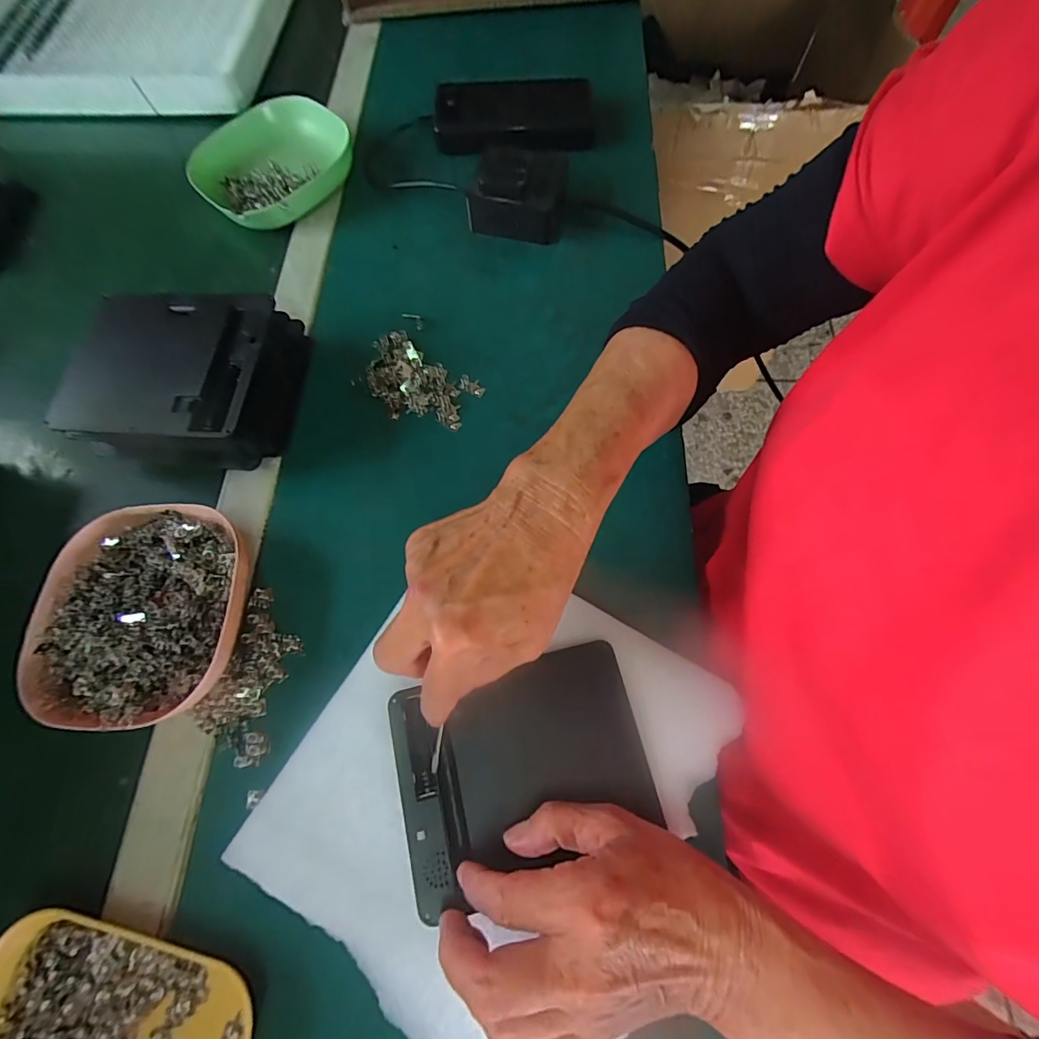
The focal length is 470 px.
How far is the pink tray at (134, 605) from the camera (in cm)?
30.1
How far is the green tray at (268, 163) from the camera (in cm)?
45.1
